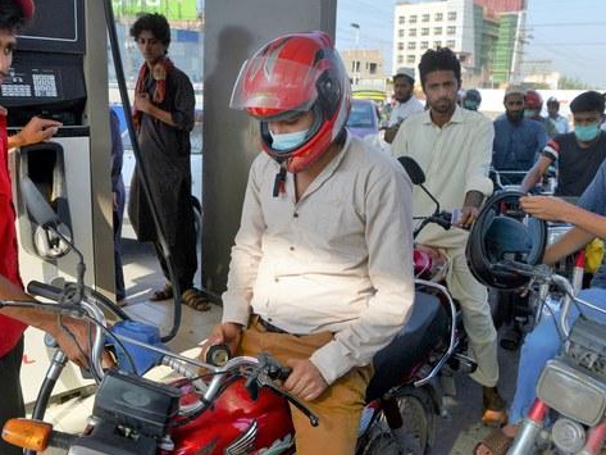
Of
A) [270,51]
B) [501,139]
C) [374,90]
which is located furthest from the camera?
[374,90]

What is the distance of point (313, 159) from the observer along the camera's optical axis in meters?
1.78

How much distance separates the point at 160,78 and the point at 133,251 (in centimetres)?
280

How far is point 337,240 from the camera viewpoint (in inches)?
72.5

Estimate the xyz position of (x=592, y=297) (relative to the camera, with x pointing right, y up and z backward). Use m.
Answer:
(1.25, -0.31, -2.57)

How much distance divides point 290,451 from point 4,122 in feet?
5.16

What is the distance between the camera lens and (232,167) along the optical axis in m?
4.60

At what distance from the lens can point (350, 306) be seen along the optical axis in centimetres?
187

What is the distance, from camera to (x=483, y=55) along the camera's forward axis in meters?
55.6

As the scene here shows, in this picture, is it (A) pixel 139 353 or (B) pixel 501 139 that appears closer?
(A) pixel 139 353

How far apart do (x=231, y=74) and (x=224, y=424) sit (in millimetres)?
3320

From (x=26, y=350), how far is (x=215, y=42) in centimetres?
273

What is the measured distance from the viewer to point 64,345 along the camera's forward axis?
1.58 meters

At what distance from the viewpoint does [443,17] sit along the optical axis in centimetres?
5926

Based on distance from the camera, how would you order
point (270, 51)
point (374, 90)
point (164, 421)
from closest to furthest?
point (164, 421)
point (270, 51)
point (374, 90)

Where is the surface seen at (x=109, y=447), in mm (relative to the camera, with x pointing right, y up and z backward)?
(-425, -483, -1271)

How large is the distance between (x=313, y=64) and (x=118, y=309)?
3.05 ft

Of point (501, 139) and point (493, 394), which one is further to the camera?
point (501, 139)

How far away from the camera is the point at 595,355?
1940 mm

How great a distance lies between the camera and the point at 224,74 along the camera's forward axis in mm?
4525

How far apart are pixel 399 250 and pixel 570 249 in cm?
121

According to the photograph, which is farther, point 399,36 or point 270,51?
point 399,36

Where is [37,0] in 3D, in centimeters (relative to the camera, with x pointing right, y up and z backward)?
(-129, 110, -278)
